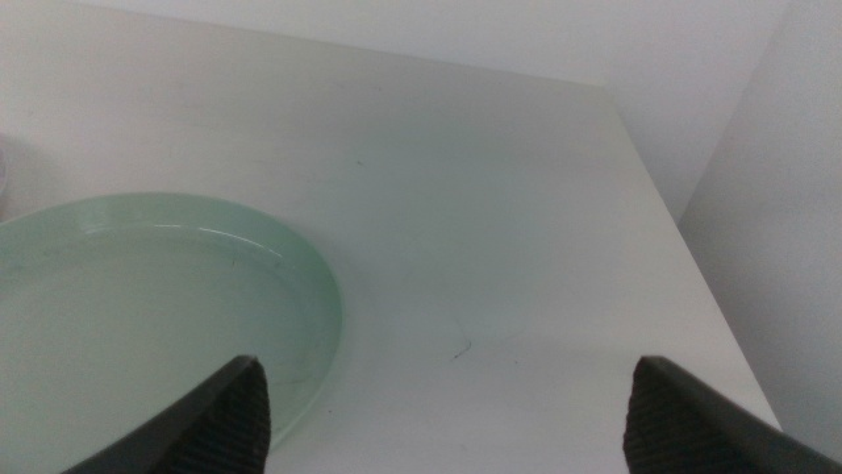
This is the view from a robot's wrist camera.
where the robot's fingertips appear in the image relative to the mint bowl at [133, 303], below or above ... below
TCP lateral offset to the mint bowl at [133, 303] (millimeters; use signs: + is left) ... 146
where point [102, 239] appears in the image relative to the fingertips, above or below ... above
